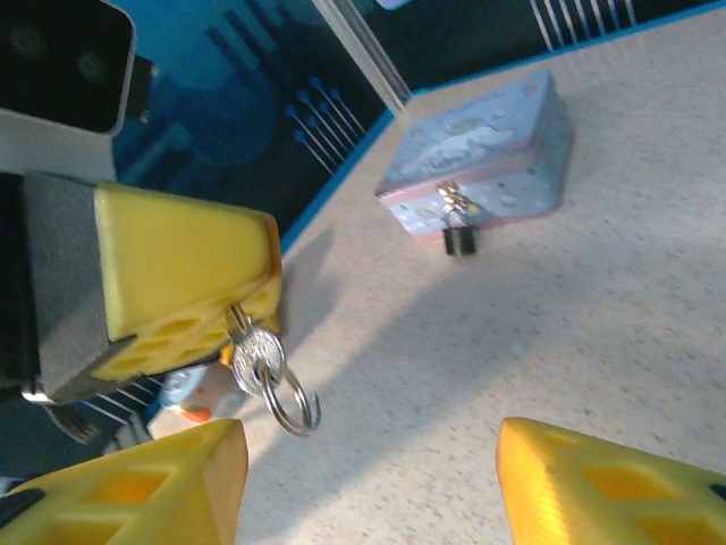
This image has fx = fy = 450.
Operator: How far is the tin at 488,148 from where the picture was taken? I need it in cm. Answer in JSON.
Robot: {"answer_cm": 39.7}
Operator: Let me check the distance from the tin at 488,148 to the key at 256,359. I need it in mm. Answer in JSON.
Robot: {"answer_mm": 348}
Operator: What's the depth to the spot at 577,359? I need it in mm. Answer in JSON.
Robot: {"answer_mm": 300}
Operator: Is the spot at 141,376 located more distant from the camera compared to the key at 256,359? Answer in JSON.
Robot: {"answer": true}
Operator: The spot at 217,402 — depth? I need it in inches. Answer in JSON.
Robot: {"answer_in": 19.6}
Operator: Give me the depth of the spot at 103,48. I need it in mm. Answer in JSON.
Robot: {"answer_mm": 144}
